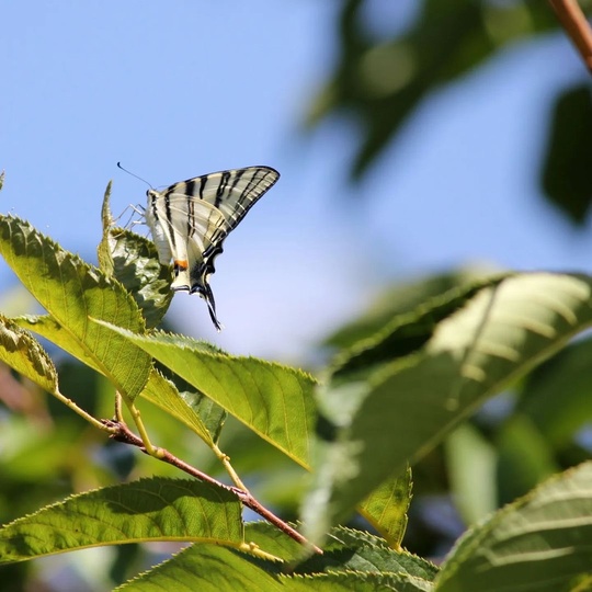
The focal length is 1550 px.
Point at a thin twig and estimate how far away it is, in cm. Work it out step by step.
Pixel: (208, 479)
Edge pixels: (103, 420), (320, 549)
Size in the image = sqrt((320 - 103)^2 + (549 - 420)^2) = 252 px
Real size: about 6.9 cm
Distance from the camera = focal length * real size / size in the image = 1550 * 6.9 / 252 = 42.4 cm
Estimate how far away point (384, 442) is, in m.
0.32
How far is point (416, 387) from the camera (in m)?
0.32
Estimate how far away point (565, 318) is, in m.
0.34
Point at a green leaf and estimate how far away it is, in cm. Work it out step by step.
Pixel: (243, 389)
Edge pixels: (110, 326), (311, 427)
Size in the image = sqrt((311 - 110)^2 + (427 - 326)^2) = 225 px
Real size: about 5.9 cm
Distance from the camera = focal length * real size / size in the image = 1550 * 5.9 / 225 = 40.6 cm
